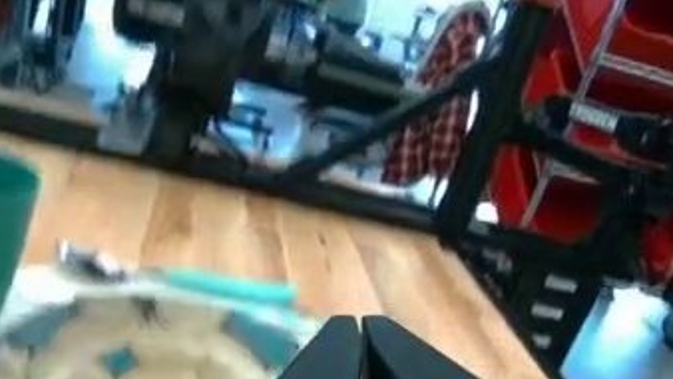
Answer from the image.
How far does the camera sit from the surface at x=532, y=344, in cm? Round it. 60 centimeters
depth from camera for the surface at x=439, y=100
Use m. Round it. 0.80 meters
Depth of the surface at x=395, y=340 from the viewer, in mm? 94 millimeters
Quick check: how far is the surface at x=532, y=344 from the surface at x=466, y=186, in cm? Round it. 27 centimeters
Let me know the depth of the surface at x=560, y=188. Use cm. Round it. 223 centimeters
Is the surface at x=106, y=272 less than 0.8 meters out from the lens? yes
